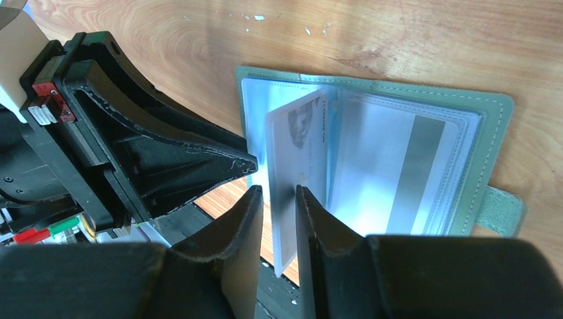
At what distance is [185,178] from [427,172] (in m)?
0.142

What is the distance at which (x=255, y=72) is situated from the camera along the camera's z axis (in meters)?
0.196

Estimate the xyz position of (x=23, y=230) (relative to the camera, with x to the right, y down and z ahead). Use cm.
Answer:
(-31.2, 8.9, 34.5)

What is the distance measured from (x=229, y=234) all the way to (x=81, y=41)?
137mm

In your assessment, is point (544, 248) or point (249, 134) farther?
point (249, 134)

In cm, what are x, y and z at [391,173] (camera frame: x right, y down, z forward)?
(5.9, 0.8, 15.0)

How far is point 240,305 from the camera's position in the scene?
0.244 ft

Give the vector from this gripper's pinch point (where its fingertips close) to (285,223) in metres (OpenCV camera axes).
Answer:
(0.009, 0.017, 0.005)

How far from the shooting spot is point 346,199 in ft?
0.575

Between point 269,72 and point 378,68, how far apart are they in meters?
0.072

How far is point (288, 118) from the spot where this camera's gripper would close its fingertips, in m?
0.041

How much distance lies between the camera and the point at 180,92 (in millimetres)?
269

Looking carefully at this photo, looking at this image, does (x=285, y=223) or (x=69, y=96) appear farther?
(x=285, y=223)

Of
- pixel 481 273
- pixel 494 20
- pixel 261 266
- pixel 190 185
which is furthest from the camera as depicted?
pixel 261 266

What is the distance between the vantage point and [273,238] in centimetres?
15.6

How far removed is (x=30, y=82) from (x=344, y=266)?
0.471ft

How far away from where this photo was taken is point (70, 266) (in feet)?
0.107

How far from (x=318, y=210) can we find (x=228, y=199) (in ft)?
0.624

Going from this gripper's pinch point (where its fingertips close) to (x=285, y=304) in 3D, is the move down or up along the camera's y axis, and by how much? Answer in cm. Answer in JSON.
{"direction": "down", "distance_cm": 12.7}

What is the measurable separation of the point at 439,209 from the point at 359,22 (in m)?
0.100

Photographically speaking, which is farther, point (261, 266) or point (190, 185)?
point (261, 266)

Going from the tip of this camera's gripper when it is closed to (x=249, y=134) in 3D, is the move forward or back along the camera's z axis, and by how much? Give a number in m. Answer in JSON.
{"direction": "forward", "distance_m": 0.062}

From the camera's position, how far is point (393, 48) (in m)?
0.135

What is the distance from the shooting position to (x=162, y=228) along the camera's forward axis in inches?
16.58

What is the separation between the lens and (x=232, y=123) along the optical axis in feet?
0.770

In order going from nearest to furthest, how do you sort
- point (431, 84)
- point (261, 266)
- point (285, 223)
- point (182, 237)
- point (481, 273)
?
point (481, 273) → point (431, 84) → point (285, 223) → point (261, 266) → point (182, 237)

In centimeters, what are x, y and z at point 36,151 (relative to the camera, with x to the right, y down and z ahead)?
(-10.7, -0.3, 12.4)
